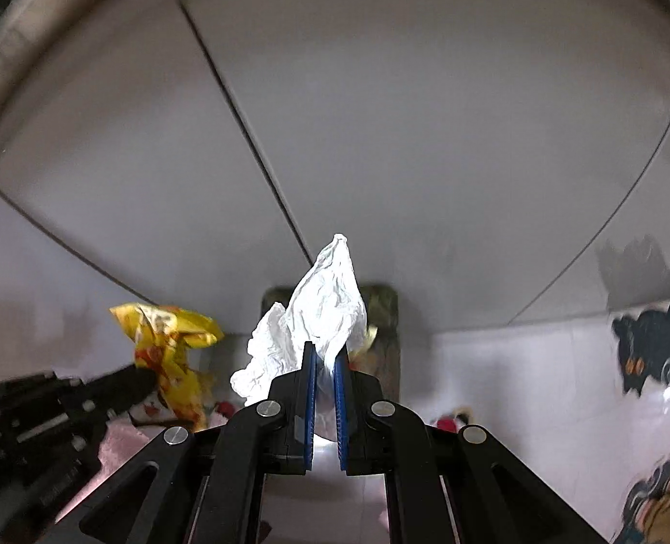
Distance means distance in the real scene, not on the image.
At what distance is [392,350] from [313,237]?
0.171 metres

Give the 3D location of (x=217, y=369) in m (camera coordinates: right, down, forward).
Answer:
(-0.316, 0.262, 0.727)

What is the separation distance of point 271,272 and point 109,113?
281mm

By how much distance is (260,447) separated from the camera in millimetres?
63

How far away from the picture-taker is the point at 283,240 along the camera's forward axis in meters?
0.317

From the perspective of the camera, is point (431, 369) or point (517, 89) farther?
point (431, 369)

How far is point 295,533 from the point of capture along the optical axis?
522 millimetres

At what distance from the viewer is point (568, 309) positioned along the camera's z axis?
1.782ft

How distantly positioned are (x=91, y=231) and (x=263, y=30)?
13.08 inches

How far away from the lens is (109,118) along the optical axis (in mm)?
152

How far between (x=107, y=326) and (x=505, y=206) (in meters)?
0.612

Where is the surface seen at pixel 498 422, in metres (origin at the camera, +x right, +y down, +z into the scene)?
(0.396, 0.355, 0.569)

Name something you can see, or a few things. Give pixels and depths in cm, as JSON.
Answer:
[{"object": "white crumpled paper", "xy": [321, 318], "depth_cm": 12.3}, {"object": "little trash bin", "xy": [385, 327], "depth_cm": 37.4}]

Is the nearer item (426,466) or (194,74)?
(426,466)

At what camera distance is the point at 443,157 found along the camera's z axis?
0.200 m

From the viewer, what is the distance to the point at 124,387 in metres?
0.123

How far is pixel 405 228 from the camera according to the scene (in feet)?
0.944

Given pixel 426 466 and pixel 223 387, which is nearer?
pixel 426 466
